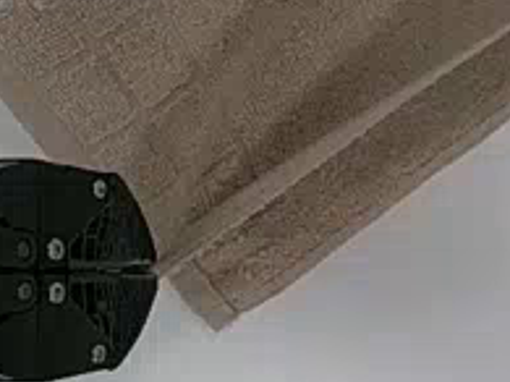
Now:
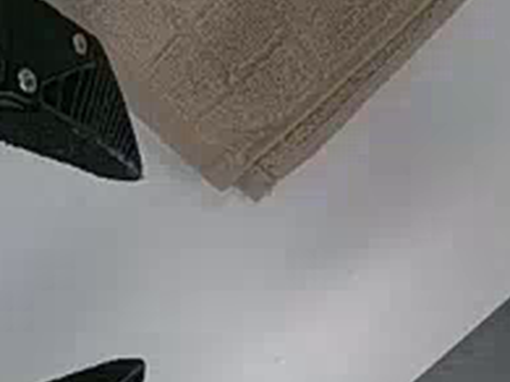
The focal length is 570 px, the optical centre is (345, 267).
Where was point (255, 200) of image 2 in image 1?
[215, 330]
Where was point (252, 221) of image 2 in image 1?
[215, 345]
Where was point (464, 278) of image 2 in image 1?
out of view
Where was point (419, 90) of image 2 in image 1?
[387, 245]
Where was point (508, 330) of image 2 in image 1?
out of view
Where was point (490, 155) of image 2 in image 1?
[447, 311]
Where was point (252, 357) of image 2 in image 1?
out of view
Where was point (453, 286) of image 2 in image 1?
out of view
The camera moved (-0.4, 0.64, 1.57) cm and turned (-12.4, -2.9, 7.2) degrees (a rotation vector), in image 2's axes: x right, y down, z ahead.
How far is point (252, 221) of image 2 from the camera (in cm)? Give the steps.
Same point in image 1: (215, 345)
Lens distortion: small
Corrected for the turn = (215, 345) rotated by (12.4, 2.9, -7.2) degrees = (249, 235)
Parallax in y = 235 - 221 = 14 px
Pixels from centre = 235 - 267 = -32 px
Depth = (focal length · move down - pixels from centre · move ahead) / parallax = (570 · 0.64 - (-32) · 1.57) / 14 = (364.8 - (-50.24)) / 14 = 415.04 / 14 = 29.6 cm
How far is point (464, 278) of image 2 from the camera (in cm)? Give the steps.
Same point in image 1: out of view, so can't triangulate
Depth by eye ≈ 33.4 cm
